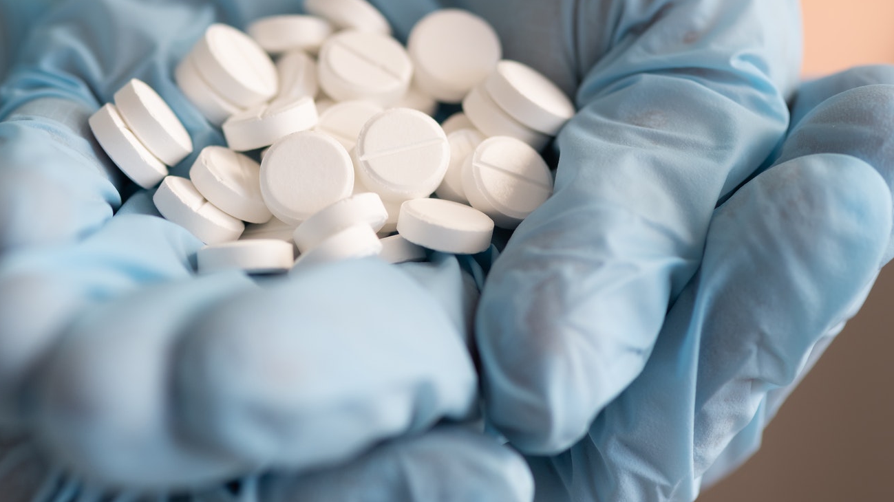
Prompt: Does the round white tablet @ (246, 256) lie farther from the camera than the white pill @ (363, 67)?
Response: No

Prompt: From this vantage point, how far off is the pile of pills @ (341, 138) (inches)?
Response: Approximately 4.7 in.

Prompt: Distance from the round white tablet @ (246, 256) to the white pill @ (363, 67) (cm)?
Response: 3.0 cm or so.

